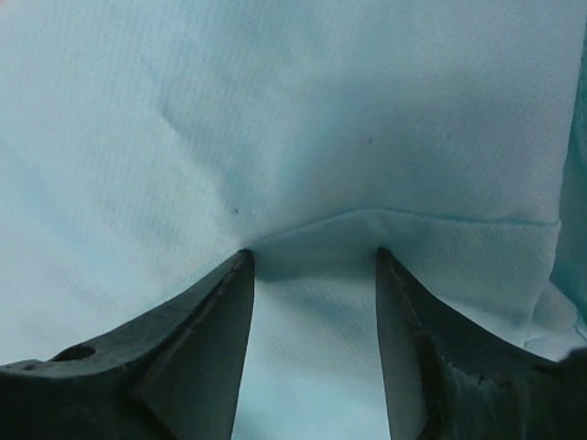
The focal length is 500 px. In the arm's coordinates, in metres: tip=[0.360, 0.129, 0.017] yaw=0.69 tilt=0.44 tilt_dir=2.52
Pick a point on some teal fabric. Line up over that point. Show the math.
Teal fabric: at (313, 85)
Spot straight below the gripper: (313, 258)
Gap right in the picture ≈ 0.001 m
Gap up in the picture ≈ 0.053 m
Picture right, in the arm's axes = (cos(yaw), sin(yaw)) = (cos(0.69), sin(0.69)) = (0.771, 0.637)
Picture up, in the arm's axes = (-sin(yaw), cos(yaw)) = (-0.637, 0.771)
Move = gap right × picture right + gap up × picture up = 0.001 × (0.771, 0.637) + 0.053 × (-0.637, 0.771) = (-0.033, 0.041) m
New position = tip + move = (0.360, 0.129) + (-0.033, 0.041) = (0.327, 0.170) m
Distance to move = √((-0.033)² + 0.041²) = 0.053 m
Lined up before moving (within 0.02 m)? 0.053 ≥ 0.02, so no
